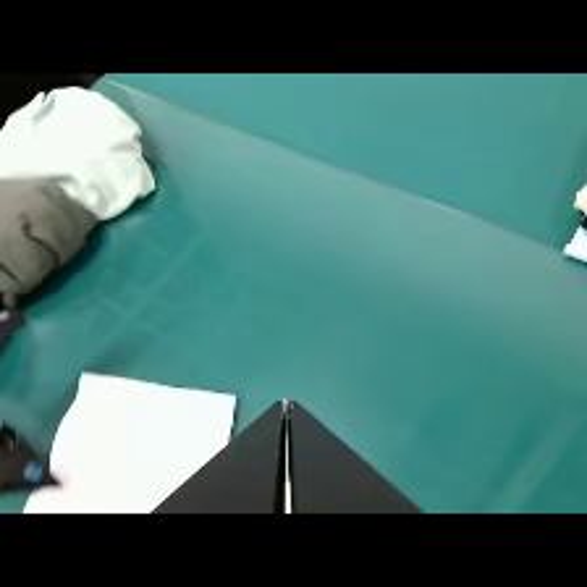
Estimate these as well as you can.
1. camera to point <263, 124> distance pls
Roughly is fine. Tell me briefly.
The depth of point <263, 124> is 34 in.
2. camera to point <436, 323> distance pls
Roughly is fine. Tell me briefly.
The depth of point <436, 323> is 26 in.
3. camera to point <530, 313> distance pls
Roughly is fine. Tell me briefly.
The depth of point <530, 313> is 25 in.
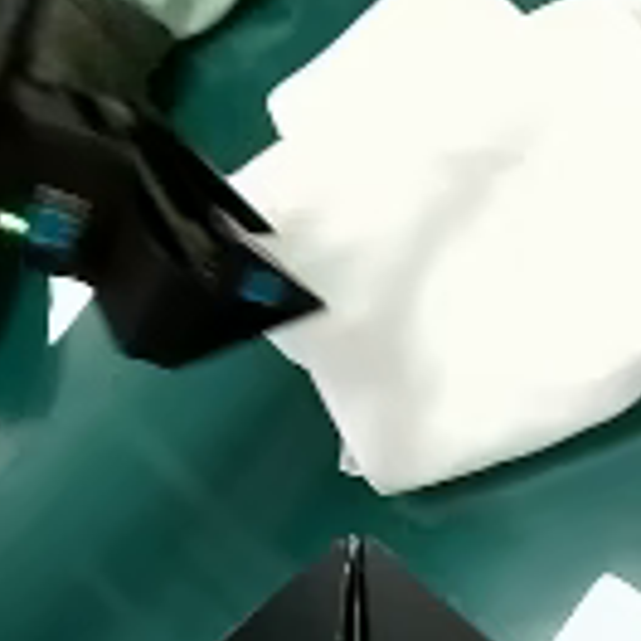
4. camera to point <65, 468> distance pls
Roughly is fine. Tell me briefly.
The depth of point <65, 468> is 25 in.
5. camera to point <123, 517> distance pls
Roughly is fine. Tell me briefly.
The depth of point <123, 517> is 24 in.
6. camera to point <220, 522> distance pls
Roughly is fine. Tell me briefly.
The depth of point <220, 522> is 22 in.
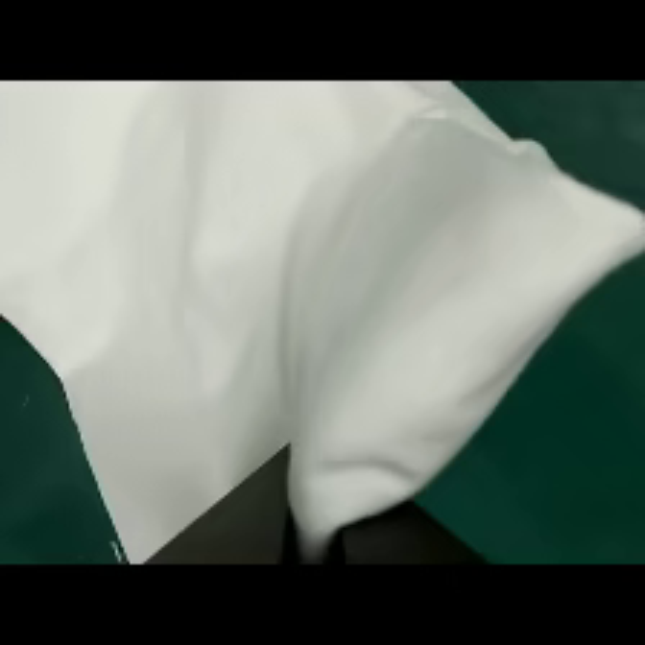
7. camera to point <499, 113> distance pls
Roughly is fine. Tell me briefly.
The depth of point <499, 113> is 11 in.
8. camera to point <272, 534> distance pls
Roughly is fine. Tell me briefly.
The depth of point <272, 534> is 5 in.
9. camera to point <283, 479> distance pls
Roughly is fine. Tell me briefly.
The depth of point <283, 479> is 6 in.
